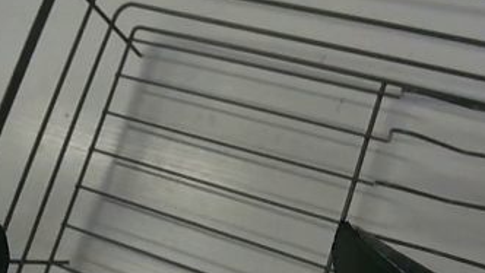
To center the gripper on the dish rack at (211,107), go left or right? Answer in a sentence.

To center on the dish rack, the arm must translate right.

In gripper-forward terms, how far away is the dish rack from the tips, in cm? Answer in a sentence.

Along the gripper's pointing direction, the dish rack lies ahead of the fingertips by 23.3cm.

